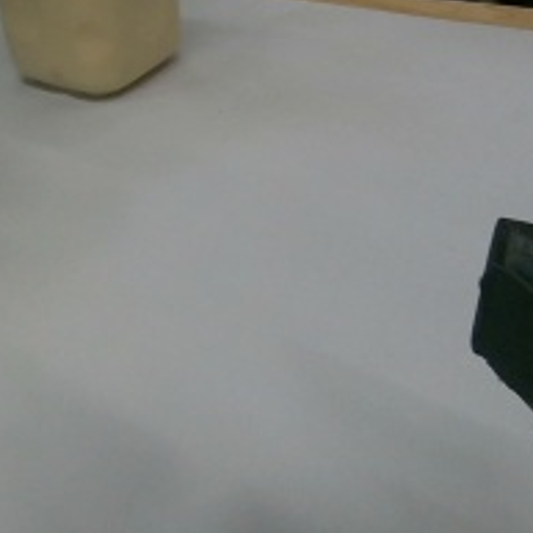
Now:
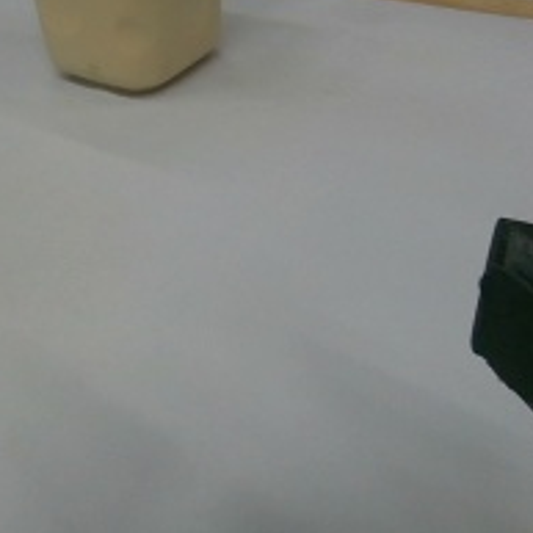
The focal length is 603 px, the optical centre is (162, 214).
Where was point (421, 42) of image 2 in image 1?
[372, 46]
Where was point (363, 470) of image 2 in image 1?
[292, 442]
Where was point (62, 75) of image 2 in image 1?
[24, 81]
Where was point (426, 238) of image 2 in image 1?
[365, 229]
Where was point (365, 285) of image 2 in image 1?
[305, 274]
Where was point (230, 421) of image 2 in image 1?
[171, 401]
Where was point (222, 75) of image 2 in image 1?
[181, 79]
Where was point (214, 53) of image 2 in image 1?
[173, 58]
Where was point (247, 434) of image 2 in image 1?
[186, 413]
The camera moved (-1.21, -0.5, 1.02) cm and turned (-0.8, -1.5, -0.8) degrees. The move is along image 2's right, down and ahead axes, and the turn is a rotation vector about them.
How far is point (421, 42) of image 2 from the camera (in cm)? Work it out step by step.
Match in image 1: (372, 46)
Lens distortion: small
Without the rotation = (372, 46) rotated by (0.8, 1.5, 0.8) degrees = (393, 38)
Parallax in x = 393 − 421 = -28 px
Pixels from centre = 393 − 162 = 231 px
Depth = (focal length × move right − pixels from centre × move ahead) / parallax = (603 × (-1.21) − 231 × 1.02) / (-28) = (-729.63 − 235.62) / (-28) = -965.25 / (-28) = 34.5 cm
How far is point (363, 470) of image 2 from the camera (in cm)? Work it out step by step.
Match in image 1: (292, 442)
Lens distortion: small
Without the rotation = (292, 442) rotated by (0.8, 1.5, 0.8) degrees = (305, 436)
Parallax in x = 305 − 363 = -58 px
Pixels from centre = 305 − 162 = 143 px
Depth = (focal length × move right − pixels from centre × move ahead) / parallax = (603 × (-1.21) − 143 × 1.02) / (-58) = (-729.63 − 145.86) / (-58) = -875.49 / (-58) = 15.1 cm
